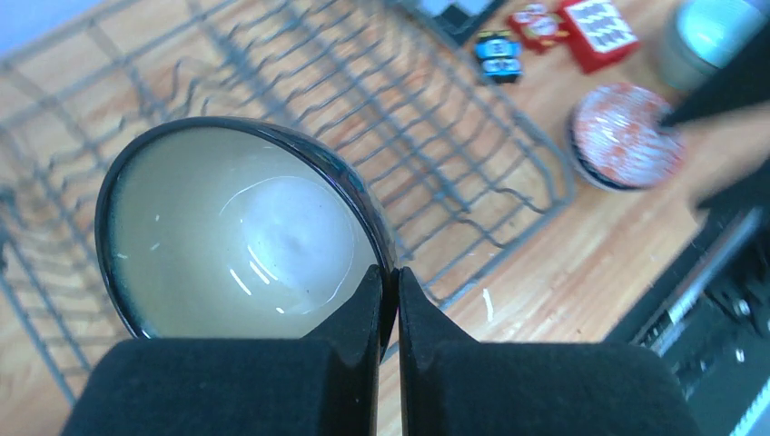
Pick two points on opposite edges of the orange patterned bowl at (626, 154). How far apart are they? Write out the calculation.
Physical size ≈ 12.0 cm
Edge pixels: (605, 85), (639, 189)
Size in the image = sqrt((639 - 605)^2 + (189 - 85)^2) = 109 px
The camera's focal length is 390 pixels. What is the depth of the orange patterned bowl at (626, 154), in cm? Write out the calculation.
Depth = focal length * physical size / size in the image = 390 * 12.0 / 109 = 42.9 cm
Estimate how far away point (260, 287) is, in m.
0.185
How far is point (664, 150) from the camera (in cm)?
41.8
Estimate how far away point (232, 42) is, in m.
0.482
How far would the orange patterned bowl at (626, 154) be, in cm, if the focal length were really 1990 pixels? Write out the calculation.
Depth = focal length * physical size / size in the image = 1990 * 12.0 / 109 = 219.1 cm
